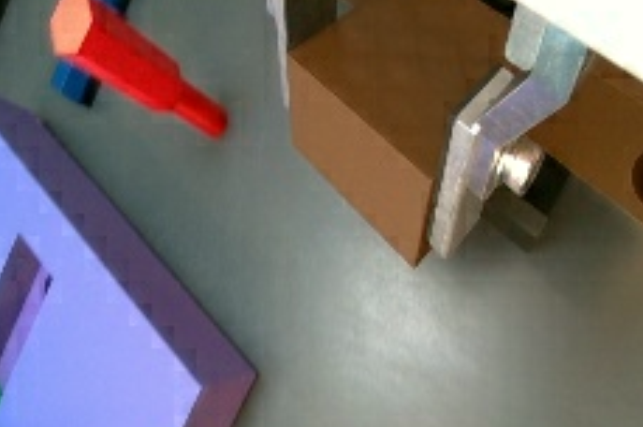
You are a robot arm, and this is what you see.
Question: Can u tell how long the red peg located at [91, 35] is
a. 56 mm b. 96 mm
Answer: b.

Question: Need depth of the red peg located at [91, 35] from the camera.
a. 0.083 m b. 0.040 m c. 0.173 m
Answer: c.

